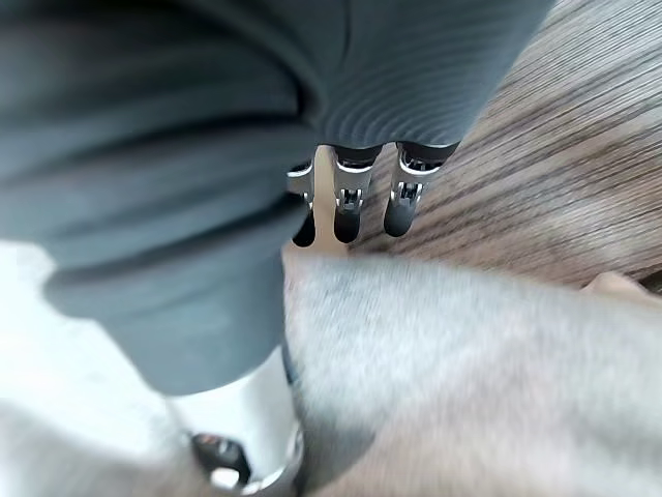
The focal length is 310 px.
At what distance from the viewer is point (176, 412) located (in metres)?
0.065

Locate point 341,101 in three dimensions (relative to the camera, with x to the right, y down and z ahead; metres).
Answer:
(0.004, -0.034, 0.068)

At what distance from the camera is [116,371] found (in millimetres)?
95

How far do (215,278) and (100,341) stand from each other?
0.227 feet

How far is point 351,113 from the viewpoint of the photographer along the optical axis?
72 mm

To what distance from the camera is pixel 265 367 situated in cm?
6.7

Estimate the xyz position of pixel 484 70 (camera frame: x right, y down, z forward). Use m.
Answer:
(0.034, -0.041, 0.067)

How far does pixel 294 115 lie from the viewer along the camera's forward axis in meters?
0.056

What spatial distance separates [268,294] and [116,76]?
41 millimetres

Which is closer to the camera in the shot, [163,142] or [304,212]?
[163,142]

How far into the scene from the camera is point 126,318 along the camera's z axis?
53mm

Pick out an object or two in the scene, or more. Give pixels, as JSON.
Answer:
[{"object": "fabric", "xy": [465, 374]}]

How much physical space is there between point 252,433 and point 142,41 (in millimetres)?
72

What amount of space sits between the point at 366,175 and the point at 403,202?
23mm

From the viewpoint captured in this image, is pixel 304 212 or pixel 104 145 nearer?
pixel 104 145

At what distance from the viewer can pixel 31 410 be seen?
0.093m

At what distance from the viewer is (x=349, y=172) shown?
14.4 centimetres
